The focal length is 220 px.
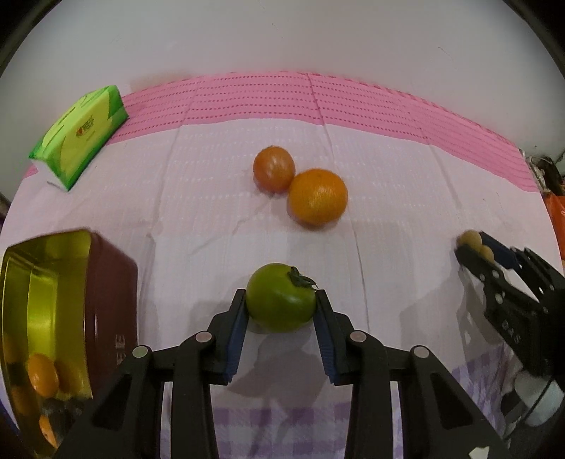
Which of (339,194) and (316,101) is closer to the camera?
(339,194)

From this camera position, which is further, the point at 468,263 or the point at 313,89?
the point at 313,89

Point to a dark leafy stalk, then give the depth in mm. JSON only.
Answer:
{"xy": [301, 279], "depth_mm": 100}

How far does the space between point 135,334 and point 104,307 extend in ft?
0.107

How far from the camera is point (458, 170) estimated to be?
0.654 feet

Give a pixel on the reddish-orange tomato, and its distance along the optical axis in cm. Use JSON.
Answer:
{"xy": [274, 168], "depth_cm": 14.2}

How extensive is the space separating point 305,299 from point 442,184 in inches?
8.11

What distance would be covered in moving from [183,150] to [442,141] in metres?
0.329

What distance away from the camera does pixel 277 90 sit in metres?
0.230

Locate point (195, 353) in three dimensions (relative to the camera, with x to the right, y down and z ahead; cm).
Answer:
(-3.0, 4.0, 6.5)

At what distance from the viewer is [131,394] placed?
0.041 meters

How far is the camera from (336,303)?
130mm

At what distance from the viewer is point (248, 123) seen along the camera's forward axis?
0.196 meters

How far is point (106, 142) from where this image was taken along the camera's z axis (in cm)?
18.9

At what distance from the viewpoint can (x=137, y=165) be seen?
6.71 inches

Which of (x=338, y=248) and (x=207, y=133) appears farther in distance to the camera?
(x=207, y=133)

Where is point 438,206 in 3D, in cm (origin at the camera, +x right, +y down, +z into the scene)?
(15.2, -3.3, 17.0)

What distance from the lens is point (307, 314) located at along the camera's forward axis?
9.7 cm

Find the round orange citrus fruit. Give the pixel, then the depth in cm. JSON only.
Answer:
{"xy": [317, 201], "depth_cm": 12.9}

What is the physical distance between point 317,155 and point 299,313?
141 mm
